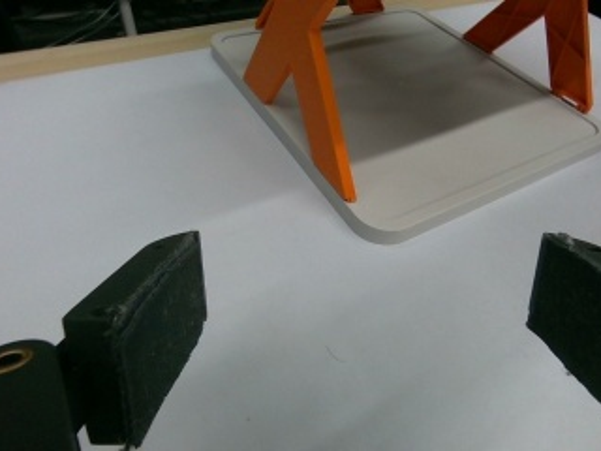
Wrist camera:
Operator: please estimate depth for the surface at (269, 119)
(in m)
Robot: 0.291
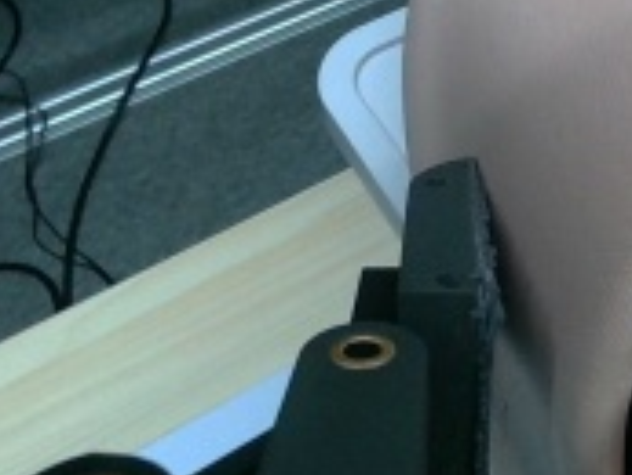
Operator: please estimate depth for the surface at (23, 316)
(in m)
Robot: 1.212
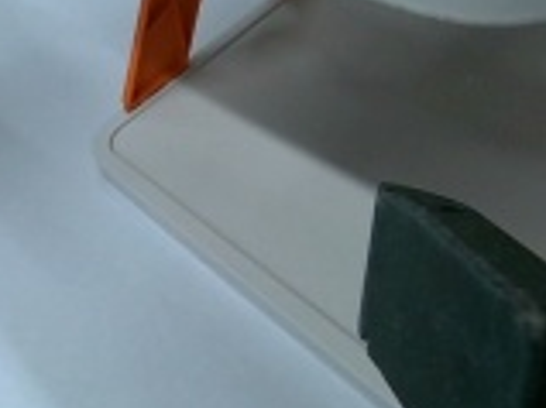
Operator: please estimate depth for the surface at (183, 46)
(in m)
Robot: 0.367
